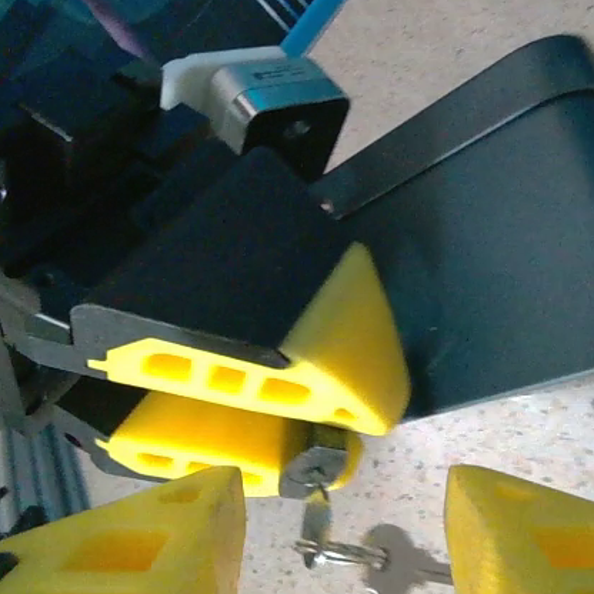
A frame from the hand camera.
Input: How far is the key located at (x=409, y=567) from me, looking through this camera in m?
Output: I'd estimate 0.253 m.
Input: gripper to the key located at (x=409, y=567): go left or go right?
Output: Pretty sure it's right.
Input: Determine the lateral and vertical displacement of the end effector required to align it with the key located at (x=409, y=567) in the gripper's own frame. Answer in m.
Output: Go 0.031 m to the right and 0.154 m down.
